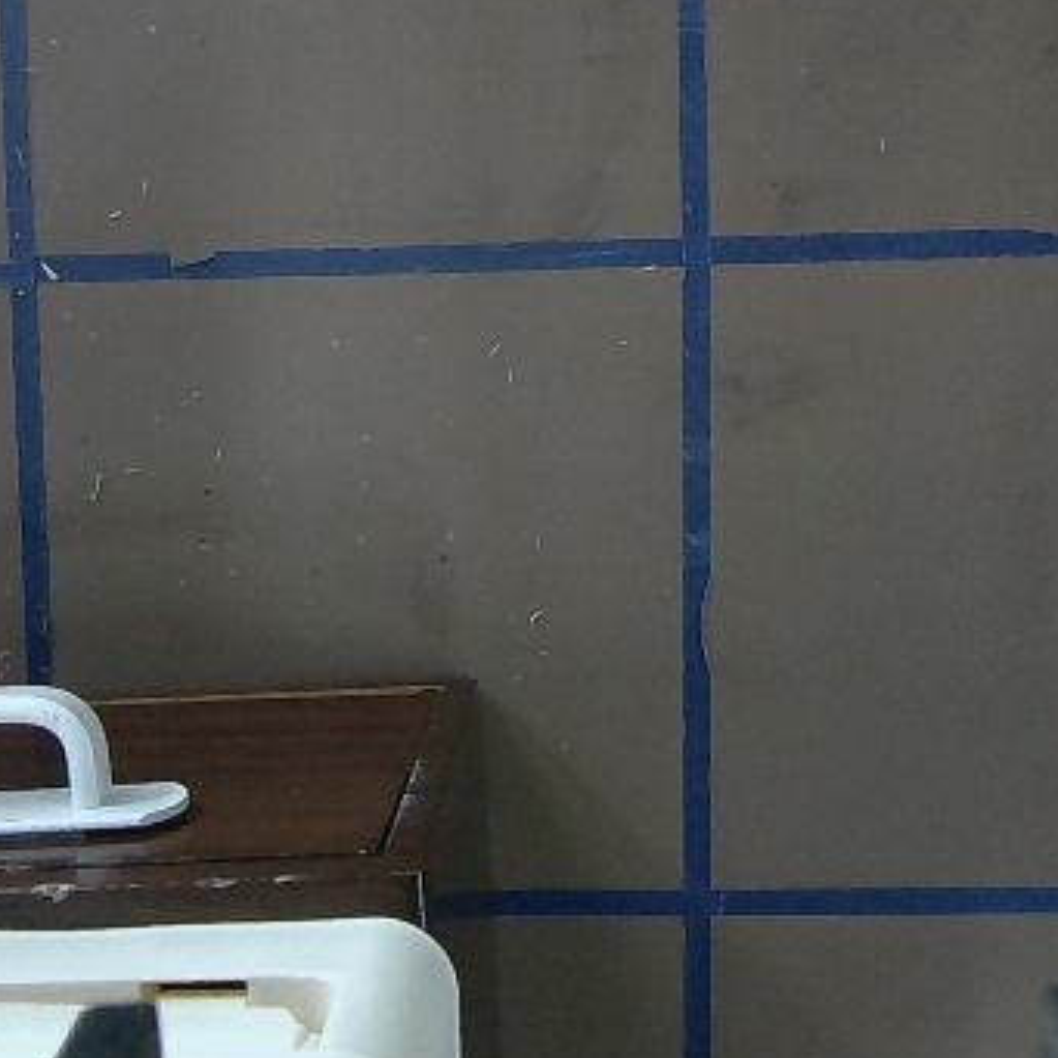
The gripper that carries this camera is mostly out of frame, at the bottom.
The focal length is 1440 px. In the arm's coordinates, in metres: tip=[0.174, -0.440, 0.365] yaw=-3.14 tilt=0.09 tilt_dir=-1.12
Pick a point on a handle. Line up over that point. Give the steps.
Handle: at (48, 708)
Where the gripper would land: (569, 648)
Gap right in the image ≈ -0.142 m
Gap up in the image ≈ 0.002 m
Image right, in the arm's axes = (cos(yaw), sin(yaw)) = (cos(-3.14), sin(-3.14)) = (-1.000, -0.002)
Image up, in the arm's axes = (-sin(yaw), cos(yaw)) = (0.002, -1.000)
Move = gap right · image right + gap up · image up = -0.142 · (-1.000, -0.002) + 0.002 · (0.002, -1.000) = (0.142, -0.002) m
Target = tip + move = (0.174, -0.440) + (0.142, -0.002) = (0.316, -0.442) m
Length of the move = √(0.142² + (-0.002)²) = 0.142 m
Lined up before the move (within 0.02 m)? 0.142 ≥ 0.02, so no
